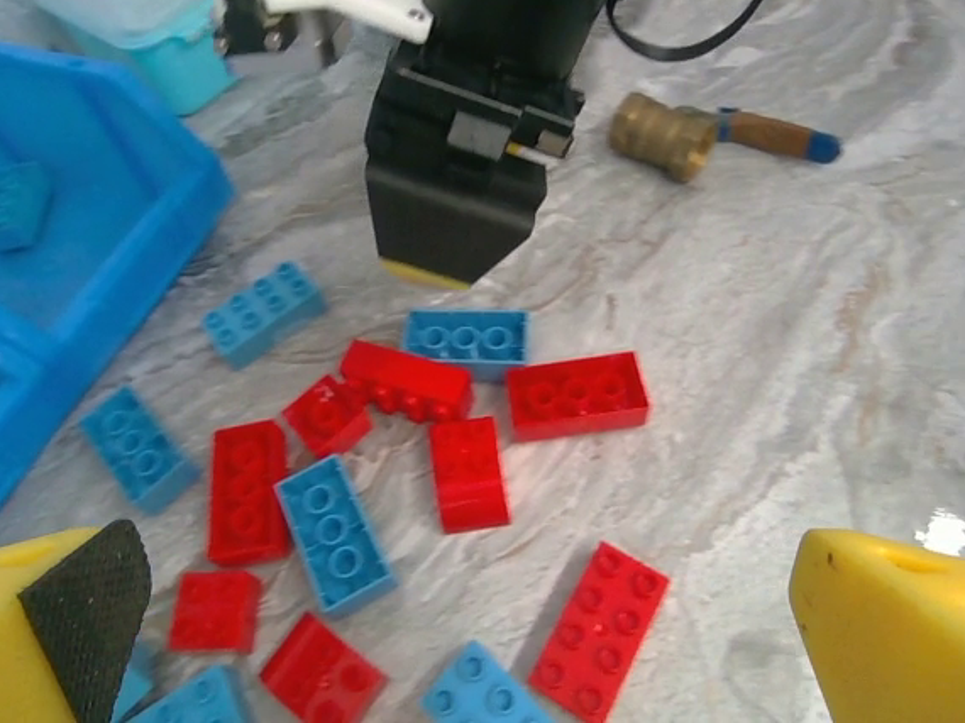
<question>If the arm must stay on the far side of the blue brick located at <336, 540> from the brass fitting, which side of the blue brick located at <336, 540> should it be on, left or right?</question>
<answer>left</answer>
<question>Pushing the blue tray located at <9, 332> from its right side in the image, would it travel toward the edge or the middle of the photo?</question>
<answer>the edge</answer>
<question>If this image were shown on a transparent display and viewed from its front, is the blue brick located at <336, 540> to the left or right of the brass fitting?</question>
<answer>left</answer>
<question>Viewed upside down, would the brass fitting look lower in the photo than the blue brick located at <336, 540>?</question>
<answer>yes</answer>
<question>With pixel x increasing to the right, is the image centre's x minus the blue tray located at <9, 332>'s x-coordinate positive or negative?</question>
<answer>positive</answer>
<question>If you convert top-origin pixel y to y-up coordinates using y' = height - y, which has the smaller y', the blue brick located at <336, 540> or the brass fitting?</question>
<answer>the blue brick</answer>
